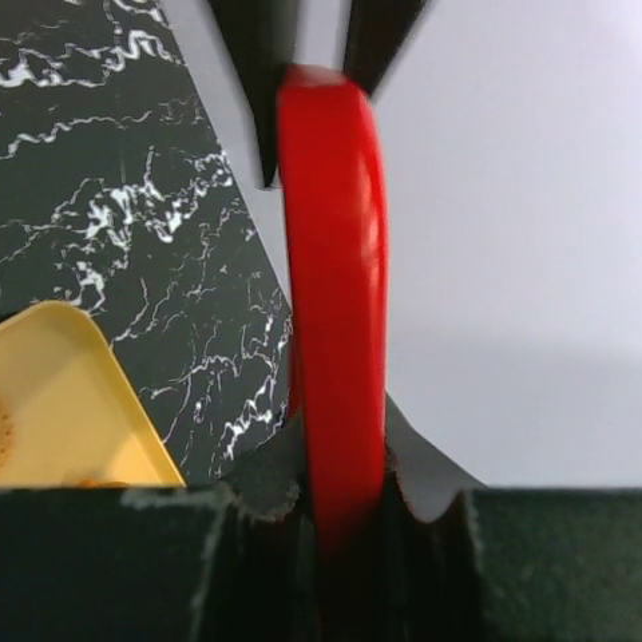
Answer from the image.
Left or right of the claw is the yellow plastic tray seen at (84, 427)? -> left
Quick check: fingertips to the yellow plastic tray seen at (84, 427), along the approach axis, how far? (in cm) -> approx. 7.0 centimetres
